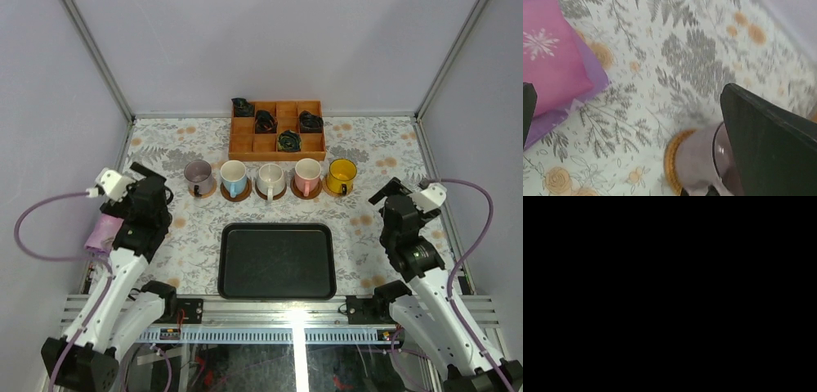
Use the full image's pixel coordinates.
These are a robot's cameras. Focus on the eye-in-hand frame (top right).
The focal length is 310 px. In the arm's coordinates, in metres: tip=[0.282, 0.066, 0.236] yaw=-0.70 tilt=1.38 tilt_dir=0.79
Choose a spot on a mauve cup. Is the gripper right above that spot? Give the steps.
Mauve cup: at (713, 164)
Going straight down, the gripper lands at: (549, 161)
Gap right in the picture ≈ 0.143 m
Gap up in the picture ≈ -0.008 m
Picture right, in the arm's axes = (cos(yaw), sin(yaw)) = (cos(-0.70), sin(-0.70)) = (0.765, -0.644)
Picture up, in the arm's axes = (-sin(yaw), cos(yaw)) = (0.644, 0.765)
Move = gap right · picture right + gap up · picture up = 0.143 · (0.765, -0.644) + (-0.008) · (0.644, 0.765) = (0.104, -0.098) m
Target = tip + move = (0.282, 0.066) + (0.104, -0.098) = (0.386, -0.032) m
Distance to move = √(0.104² + (-0.098)²) = 0.143 m
Lined up (within 0.02 m)? 0.143 ≥ 0.02, so no
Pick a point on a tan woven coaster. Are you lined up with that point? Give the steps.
Tan woven coaster: at (671, 155)
Going straight down, the gripper lands at: (549, 161)
Gap right in the picture ≈ 0.144 m
Gap up in the picture ≈ 0.014 m
Picture right, in the arm's axes = (cos(yaw), sin(yaw)) = (cos(-0.70), sin(-0.70)) = (0.765, -0.644)
Picture up, in the arm's axes = (-sin(yaw), cos(yaw)) = (0.644, 0.765)
Move = gap right · picture right + gap up · picture up = 0.144 · (0.765, -0.644) + 0.014 · (0.644, 0.765) = (0.119, -0.082) m
Target = tip + move = (0.282, 0.066) + (0.119, -0.082) = (0.401, -0.016) m
Distance to move = √(0.119² + (-0.082)²) = 0.145 m
Lined up (within 0.02 m)? 0.145 ≥ 0.02, so no
